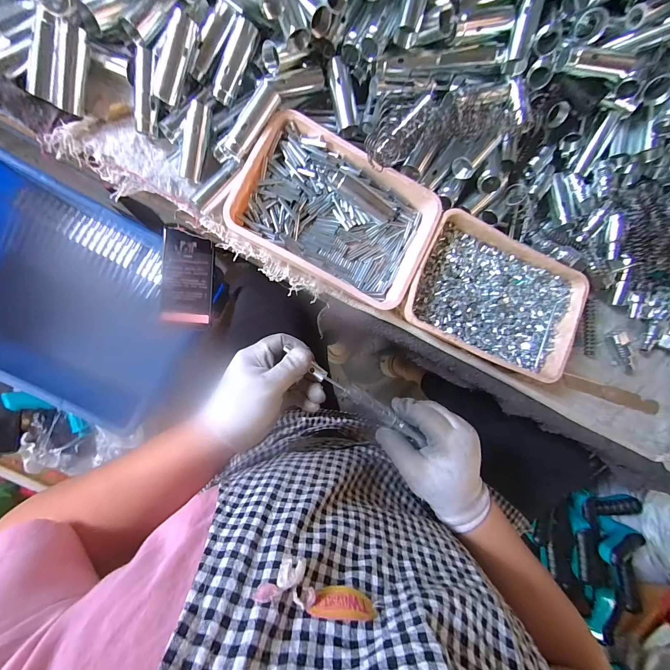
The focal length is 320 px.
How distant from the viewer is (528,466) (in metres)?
0.59

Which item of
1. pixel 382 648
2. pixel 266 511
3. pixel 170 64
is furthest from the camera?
pixel 170 64

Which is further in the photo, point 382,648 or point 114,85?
point 114,85

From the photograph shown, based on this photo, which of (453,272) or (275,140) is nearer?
(275,140)

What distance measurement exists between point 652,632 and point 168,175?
1099 millimetres

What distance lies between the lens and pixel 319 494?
9.73 inches

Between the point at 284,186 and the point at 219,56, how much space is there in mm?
132

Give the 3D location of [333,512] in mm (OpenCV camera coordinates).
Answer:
(-2, 139, 246)

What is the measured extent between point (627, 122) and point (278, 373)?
19.25 inches

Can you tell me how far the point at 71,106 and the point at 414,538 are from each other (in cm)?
50.6

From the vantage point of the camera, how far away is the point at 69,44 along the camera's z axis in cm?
29.2

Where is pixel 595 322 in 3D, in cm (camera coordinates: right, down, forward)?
(34.5, -1.5, 42.5)

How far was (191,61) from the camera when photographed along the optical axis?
315mm

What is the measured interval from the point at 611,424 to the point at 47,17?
749 mm

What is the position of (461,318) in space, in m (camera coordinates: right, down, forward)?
(0.149, -0.019, 0.377)

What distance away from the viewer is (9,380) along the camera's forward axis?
453 mm

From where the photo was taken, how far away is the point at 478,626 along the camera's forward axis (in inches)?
7.62

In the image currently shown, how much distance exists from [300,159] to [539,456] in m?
0.62

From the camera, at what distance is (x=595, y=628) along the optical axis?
62.0cm

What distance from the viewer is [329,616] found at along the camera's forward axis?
175mm

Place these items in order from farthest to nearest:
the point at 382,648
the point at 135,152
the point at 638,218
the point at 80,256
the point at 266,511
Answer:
the point at 80,256, the point at 638,218, the point at 135,152, the point at 266,511, the point at 382,648

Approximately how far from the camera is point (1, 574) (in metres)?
0.18

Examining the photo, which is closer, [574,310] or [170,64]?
[170,64]
